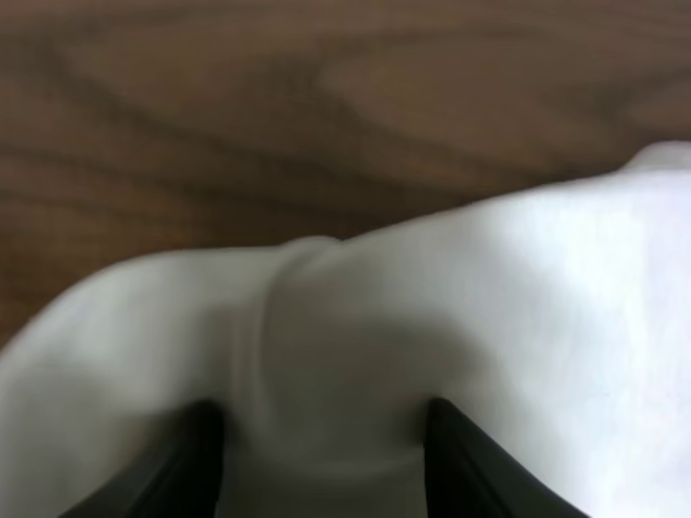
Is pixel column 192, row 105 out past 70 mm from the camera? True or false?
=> True.
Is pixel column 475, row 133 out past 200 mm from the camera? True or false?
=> False.
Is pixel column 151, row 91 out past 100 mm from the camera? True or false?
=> True.
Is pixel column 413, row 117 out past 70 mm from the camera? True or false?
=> True.
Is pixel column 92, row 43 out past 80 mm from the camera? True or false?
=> True.
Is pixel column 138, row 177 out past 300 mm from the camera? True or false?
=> False.
